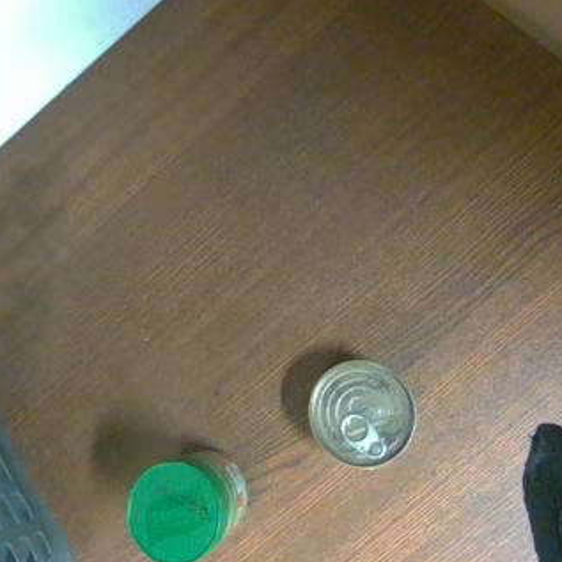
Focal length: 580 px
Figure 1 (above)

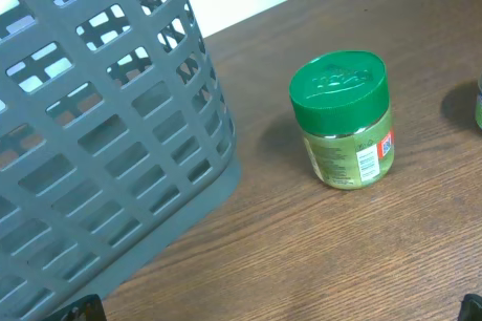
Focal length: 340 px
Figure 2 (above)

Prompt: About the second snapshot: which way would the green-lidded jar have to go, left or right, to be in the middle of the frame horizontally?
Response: left

